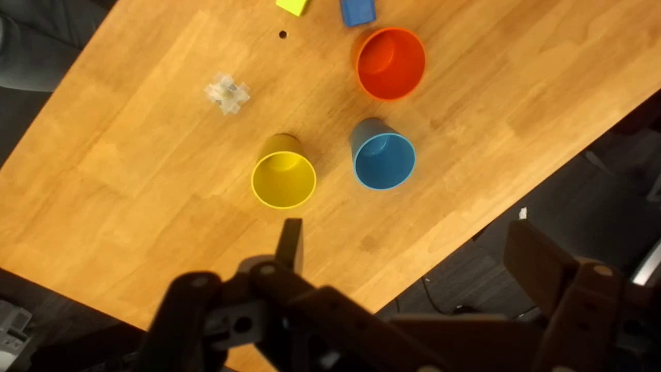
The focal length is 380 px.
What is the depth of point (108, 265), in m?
0.579
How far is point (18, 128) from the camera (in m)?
1.284
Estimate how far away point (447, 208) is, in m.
0.614
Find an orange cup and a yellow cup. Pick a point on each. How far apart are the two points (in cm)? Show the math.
Orange cup: at (389, 50), depth ≈ 47.6 cm
Yellow cup: at (283, 181), depth ≈ 51.5 cm
Difference across the image ≈ 21.4 cm
Depth difference = 51.5 - 47.6 = 3.9 cm
Total distance = sqrt(difference across the image^2 + depth difference^2) = sqrt(21.4^2 + 3.9^2) = 21.8 cm
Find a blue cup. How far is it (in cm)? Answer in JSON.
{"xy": [382, 149], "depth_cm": 54.1}
